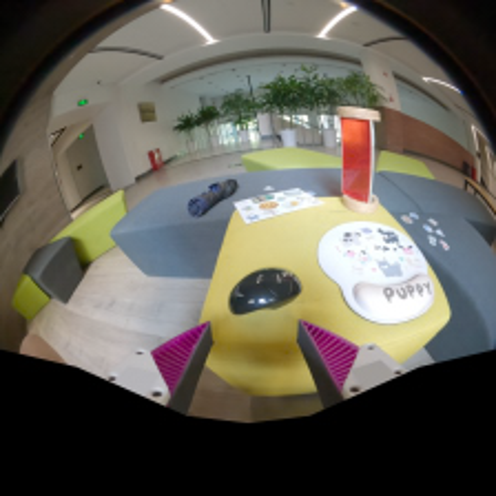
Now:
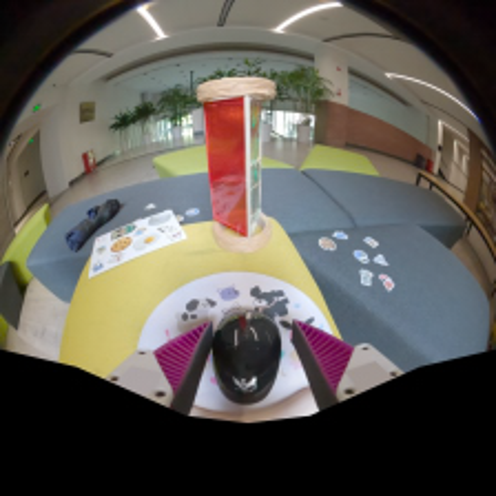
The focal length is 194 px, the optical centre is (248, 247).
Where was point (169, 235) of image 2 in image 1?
[309, 201]
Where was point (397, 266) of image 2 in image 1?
[450, 238]
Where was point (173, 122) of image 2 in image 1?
[239, 126]
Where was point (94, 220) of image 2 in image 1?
[217, 192]
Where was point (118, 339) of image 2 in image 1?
[297, 256]
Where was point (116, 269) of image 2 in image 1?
[273, 218]
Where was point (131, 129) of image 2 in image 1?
[196, 131]
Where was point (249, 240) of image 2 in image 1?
[368, 205]
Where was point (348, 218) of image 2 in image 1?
[417, 206]
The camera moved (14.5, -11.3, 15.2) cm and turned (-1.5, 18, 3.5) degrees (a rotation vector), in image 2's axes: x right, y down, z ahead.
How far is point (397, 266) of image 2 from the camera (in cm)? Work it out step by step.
Same point in image 1: (450, 238)
Lens distortion: too large to triangulate
Depth ≈ 33.0 cm
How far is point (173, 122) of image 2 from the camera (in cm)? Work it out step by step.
Same point in image 1: (239, 126)
Lens distortion: too large to triangulate
Depth ≈ 454.2 cm
